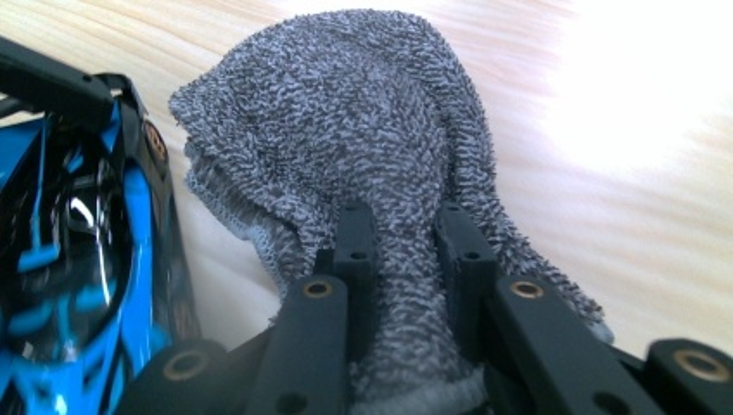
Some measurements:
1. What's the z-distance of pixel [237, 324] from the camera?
5.5 inches.
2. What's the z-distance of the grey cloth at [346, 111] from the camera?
3.9 inches.
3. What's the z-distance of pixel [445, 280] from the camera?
3.1 inches.
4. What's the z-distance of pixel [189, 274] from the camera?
5.9 inches.
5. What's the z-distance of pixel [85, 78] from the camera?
5.7 inches.
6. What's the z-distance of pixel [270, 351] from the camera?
2.1 inches.
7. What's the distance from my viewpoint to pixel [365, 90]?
4.0 inches.
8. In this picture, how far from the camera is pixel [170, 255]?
5.4 inches.
